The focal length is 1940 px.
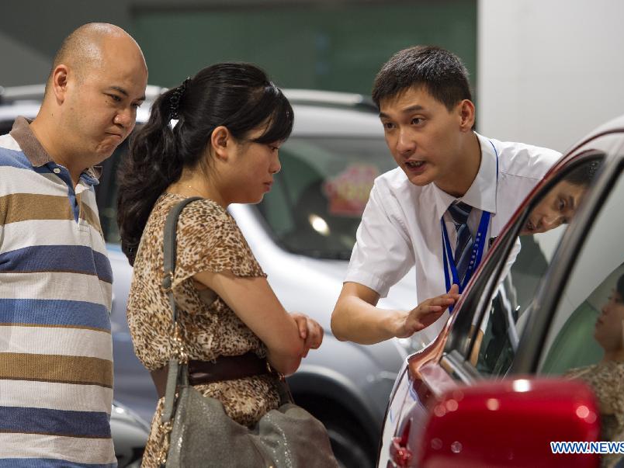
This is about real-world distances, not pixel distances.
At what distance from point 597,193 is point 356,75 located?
15.2m

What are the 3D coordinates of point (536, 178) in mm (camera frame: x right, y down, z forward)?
(616, -153, 5326)

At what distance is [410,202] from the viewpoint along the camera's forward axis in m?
5.49

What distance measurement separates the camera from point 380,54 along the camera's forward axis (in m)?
18.0

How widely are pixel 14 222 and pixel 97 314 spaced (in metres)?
0.39

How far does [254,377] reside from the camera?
14.0 feet

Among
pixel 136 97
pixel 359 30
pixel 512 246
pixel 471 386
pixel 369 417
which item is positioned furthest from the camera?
pixel 359 30

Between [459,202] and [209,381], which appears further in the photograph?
[459,202]

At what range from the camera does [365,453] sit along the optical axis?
796 cm

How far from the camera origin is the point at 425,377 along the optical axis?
368 centimetres

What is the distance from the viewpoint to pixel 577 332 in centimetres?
288

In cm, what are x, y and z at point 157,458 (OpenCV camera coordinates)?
(-32, 46, 399)

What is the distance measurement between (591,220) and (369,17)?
15.1m

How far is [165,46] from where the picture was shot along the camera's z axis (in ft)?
60.5

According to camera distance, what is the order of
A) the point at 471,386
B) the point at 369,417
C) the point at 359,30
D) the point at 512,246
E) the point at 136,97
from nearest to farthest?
1. the point at 471,386
2. the point at 512,246
3. the point at 136,97
4. the point at 369,417
5. the point at 359,30

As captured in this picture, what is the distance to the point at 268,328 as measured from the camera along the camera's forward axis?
4.15 m

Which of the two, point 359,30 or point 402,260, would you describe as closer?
point 402,260

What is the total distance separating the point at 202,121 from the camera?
180 inches

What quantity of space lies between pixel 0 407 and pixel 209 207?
25.3 inches

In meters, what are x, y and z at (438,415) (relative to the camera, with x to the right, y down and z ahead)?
(0.17, 0.24, 2.60)

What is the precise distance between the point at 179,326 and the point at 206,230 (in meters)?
0.22

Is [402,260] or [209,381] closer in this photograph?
[209,381]

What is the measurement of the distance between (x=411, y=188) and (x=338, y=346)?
102 inches
